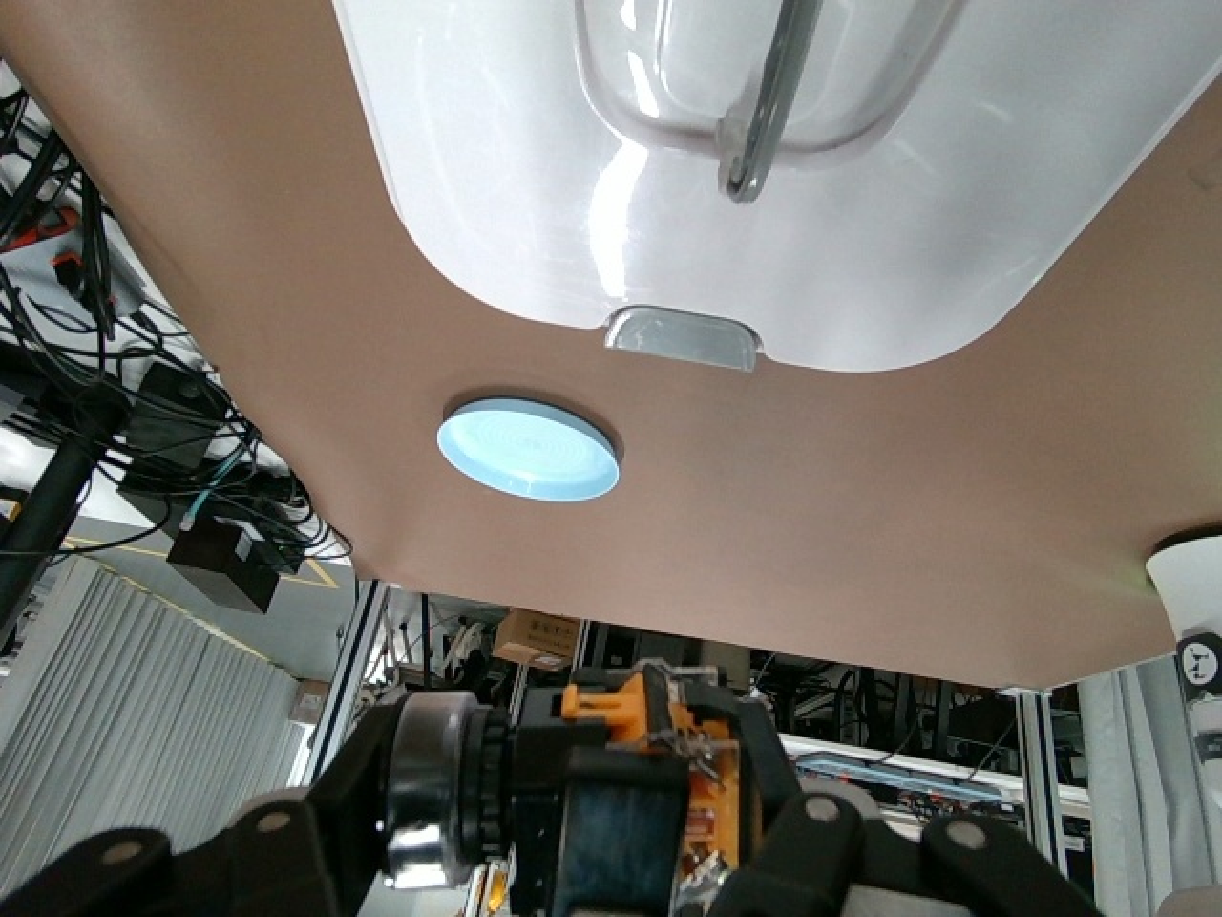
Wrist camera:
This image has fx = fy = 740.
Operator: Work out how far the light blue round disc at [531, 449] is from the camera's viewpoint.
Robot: 75.0 cm
